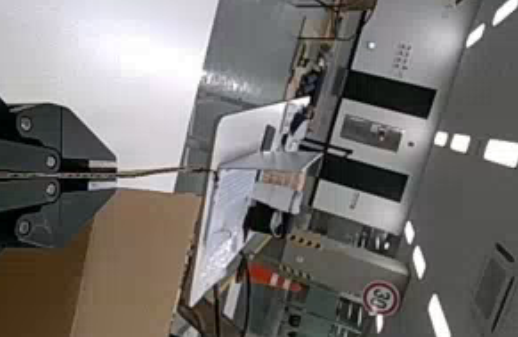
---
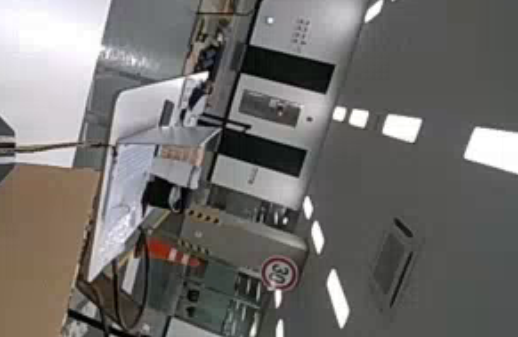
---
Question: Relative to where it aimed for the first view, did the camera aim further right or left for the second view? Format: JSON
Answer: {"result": "right"}

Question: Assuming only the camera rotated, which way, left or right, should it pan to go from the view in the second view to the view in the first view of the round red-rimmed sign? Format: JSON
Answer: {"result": "left"}

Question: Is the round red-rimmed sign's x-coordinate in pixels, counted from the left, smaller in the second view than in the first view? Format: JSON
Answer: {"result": "yes"}

